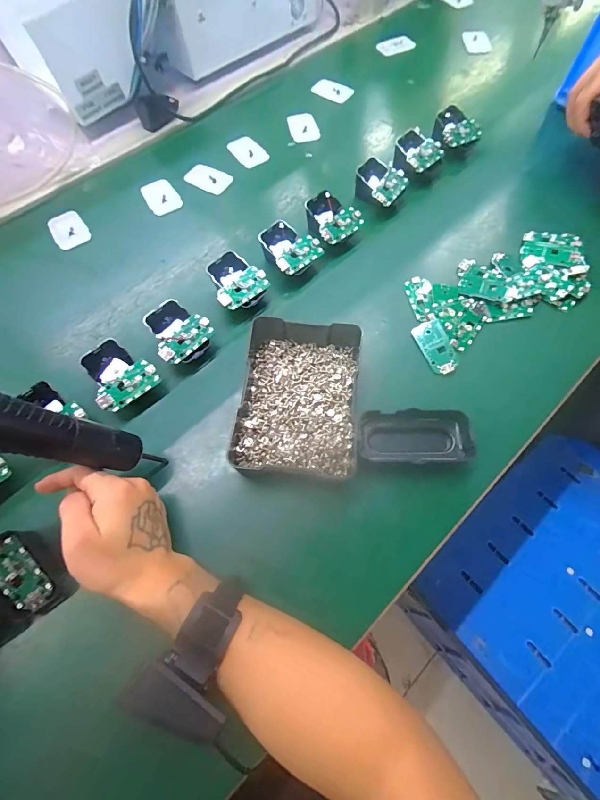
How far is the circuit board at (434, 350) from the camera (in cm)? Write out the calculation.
Edge pixels: (422, 322), (451, 373)
Actual span: about 6.6 cm
Apparent span = sqrt((451 - 422)^2 + (373 - 322)^2) = 59 px
Focal length: about 360 px
Depth = focal length * actual span / apparent span = 360 * 6.6 / 59 = 40.3 cm
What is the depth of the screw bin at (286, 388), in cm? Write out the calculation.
Edge pixels: (292, 321), (292, 474)
Actual span: about 15.5 cm
Apparent span = 474 - 321 = 153 px
Depth = focal length * actual span / apparent span = 360 * 15.5 / 153 = 36.5 cm
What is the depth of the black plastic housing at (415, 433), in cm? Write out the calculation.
Edge pixels: (357, 440), (472, 440)
Actual span: about 11.5 cm
Apparent span = 472 - 357 = 115 px
Depth = focal length * actual span / apparent span = 360 * 11.5 / 115 = 36.0 cm
